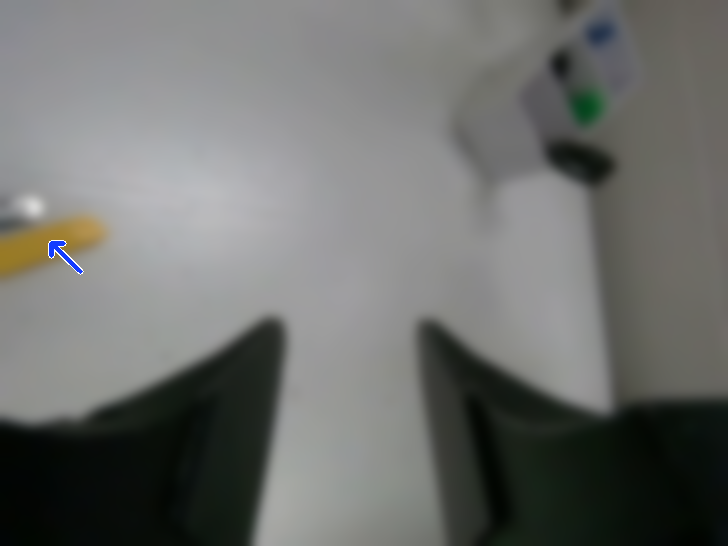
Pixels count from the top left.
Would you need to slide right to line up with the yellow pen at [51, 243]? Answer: no
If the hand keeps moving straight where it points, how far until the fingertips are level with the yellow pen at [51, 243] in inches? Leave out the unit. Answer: 2.4
